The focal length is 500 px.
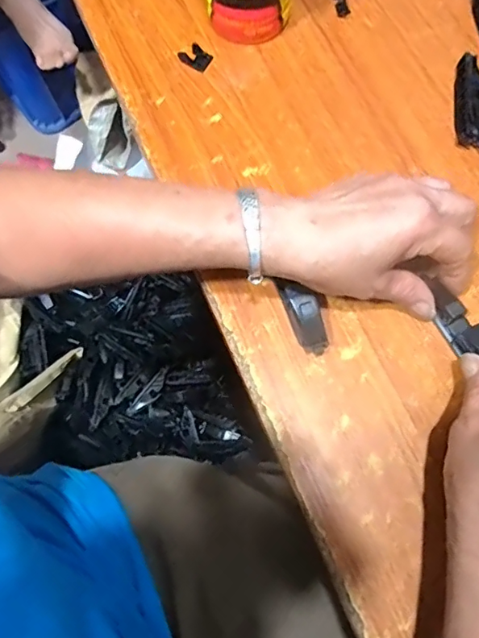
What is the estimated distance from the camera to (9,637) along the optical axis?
0.222m

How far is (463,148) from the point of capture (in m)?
0.383

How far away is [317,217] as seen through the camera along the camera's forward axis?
0.289 meters

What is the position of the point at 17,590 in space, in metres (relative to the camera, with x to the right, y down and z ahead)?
(-0.106, 0.129, 0.236)

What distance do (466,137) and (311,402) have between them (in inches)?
9.21

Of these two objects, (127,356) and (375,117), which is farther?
(127,356)

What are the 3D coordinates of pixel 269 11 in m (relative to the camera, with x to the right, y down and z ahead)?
(0.024, -0.245, 0.396)

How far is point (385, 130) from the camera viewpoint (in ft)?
1.297

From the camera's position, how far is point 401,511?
0.308m

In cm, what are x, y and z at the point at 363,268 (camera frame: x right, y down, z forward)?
(7.2, -2.9, 29.0)

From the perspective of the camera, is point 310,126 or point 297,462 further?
point 310,126

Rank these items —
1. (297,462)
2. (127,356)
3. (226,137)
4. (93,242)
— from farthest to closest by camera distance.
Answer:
(127,356)
(226,137)
(297,462)
(93,242)

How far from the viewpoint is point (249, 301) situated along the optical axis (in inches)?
13.98

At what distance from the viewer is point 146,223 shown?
284 millimetres

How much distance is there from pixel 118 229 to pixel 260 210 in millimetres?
83

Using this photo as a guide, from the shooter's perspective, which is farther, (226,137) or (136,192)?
(226,137)

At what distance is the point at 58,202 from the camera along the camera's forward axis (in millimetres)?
279

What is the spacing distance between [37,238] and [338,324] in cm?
20.1

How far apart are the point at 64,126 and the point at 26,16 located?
32.9 cm

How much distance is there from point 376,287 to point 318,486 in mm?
131

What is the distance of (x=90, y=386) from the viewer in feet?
2.220

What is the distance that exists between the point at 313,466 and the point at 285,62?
327 millimetres

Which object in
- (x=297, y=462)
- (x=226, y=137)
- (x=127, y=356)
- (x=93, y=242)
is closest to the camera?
(x=93, y=242)
